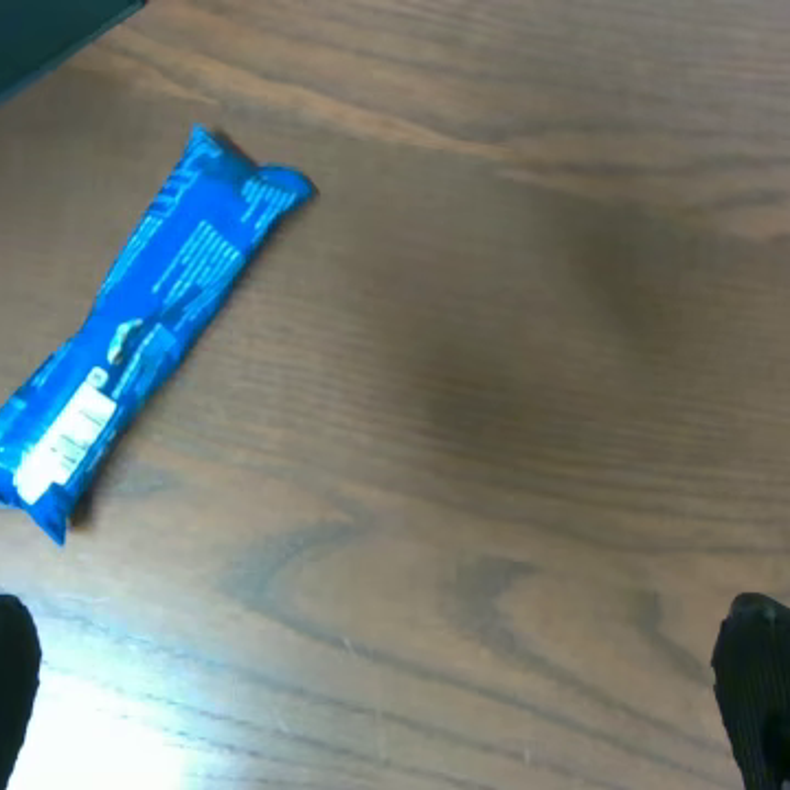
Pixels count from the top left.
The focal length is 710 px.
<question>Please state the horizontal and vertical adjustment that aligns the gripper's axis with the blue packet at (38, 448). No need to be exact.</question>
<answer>Go 0.12 metres to the left and 0.06 metres down.</answer>
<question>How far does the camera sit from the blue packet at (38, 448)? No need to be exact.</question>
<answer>That's 0.27 metres.</answer>
